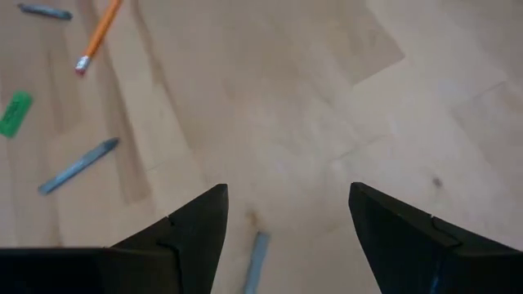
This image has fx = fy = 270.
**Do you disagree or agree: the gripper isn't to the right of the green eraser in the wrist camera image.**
disagree

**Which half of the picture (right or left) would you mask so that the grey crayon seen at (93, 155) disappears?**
left

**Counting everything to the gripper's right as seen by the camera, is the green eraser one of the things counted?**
no

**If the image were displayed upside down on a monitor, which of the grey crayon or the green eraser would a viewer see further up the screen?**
the grey crayon

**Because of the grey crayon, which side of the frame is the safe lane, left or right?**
right

